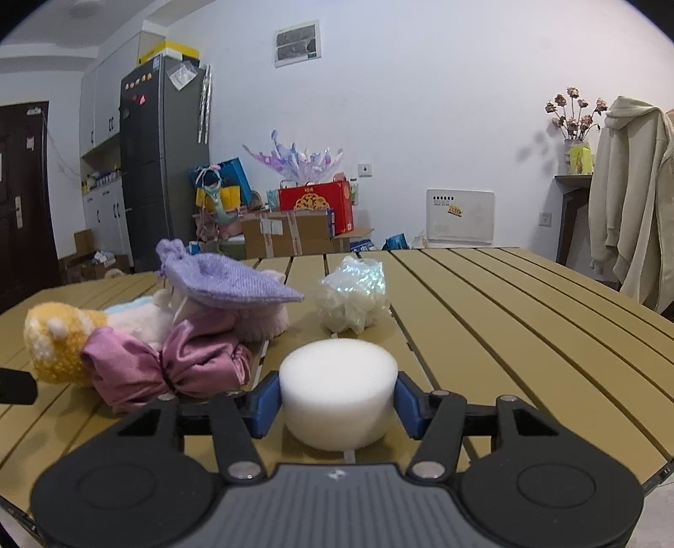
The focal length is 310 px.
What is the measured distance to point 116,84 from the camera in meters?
1.832

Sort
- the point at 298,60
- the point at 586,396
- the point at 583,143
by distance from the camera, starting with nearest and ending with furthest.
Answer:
the point at 586,396 < the point at 583,143 < the point at 298,60

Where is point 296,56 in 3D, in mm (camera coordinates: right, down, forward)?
(-296, -1762, 1698)

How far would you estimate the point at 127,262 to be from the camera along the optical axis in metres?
2.432

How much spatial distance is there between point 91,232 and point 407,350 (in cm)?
364.5

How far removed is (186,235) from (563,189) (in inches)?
101.93

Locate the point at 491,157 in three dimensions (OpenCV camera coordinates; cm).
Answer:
(94.9, -91.3, 162.3)

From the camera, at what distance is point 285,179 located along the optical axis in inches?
74.32

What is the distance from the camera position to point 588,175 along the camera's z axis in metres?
1.076

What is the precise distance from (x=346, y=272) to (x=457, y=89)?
1970 mm

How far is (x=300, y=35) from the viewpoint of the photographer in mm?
1622

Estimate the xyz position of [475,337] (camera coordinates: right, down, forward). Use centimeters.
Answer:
(12.0, 2.9, 25.4)

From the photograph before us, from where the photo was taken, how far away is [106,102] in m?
1.930

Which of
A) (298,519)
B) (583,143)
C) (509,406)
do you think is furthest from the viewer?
(583,143)

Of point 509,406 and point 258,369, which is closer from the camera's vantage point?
point 509,406

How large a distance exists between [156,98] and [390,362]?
237.6 cm

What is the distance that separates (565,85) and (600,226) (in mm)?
1395

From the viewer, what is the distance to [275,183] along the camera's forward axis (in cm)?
203.6

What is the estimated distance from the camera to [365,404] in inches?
4.53

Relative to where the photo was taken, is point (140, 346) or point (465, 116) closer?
point (140, 346)

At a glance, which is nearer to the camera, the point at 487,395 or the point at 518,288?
the point at 487,395

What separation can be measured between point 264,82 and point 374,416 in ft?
8.083

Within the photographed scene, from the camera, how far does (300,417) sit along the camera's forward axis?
0.120m
